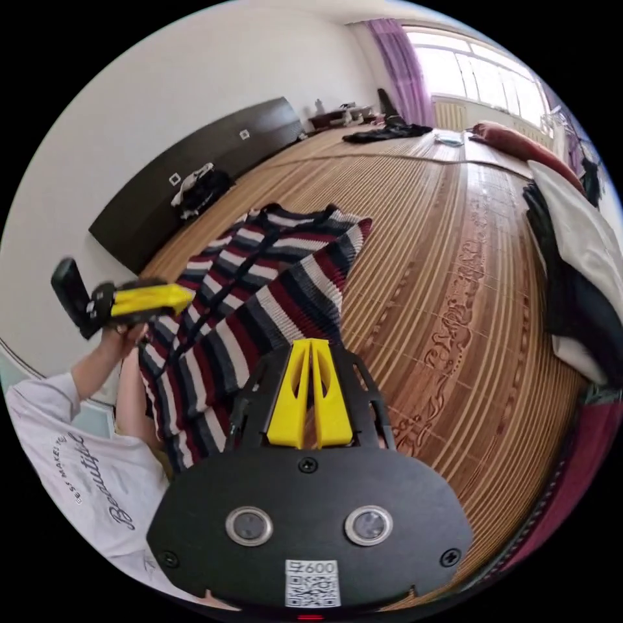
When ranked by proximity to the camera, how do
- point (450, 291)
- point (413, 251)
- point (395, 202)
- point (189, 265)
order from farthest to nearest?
1. point (189, 265)
2. point (395, 202)
3. point (413, 251)
4. point (450, 291)

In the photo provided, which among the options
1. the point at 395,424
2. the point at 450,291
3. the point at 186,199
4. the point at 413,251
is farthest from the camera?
the point at 186,199

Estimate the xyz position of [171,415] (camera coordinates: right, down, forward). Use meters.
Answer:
(-0.307, 0.213, 0.307)

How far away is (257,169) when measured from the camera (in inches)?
42.84

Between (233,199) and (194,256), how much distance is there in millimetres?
488

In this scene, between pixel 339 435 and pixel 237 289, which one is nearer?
pixel 339 435

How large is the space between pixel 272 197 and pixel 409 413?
0.818m

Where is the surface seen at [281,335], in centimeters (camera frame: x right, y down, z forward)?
(-4.4, 2.6, 29.8)

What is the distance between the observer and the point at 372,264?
0.325m

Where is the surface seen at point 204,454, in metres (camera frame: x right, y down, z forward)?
(-0.187, 0.241, 0.241)

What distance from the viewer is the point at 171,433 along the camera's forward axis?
28.2cm

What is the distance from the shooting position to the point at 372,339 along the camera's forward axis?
10.02 inches

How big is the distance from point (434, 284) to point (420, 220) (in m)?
0.197

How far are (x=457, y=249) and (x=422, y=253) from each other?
6.7cm

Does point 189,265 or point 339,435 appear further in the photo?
point 189,265

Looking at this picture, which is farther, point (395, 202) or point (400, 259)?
point (395, 202)

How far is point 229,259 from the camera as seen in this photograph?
51.0cm

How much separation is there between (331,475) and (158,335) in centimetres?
64.8

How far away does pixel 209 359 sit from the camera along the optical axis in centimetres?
33.7

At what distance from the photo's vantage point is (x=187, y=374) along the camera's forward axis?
34.2 cm

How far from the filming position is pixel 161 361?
1.337 ft

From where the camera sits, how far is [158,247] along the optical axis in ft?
4.045

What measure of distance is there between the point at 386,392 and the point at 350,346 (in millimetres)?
91
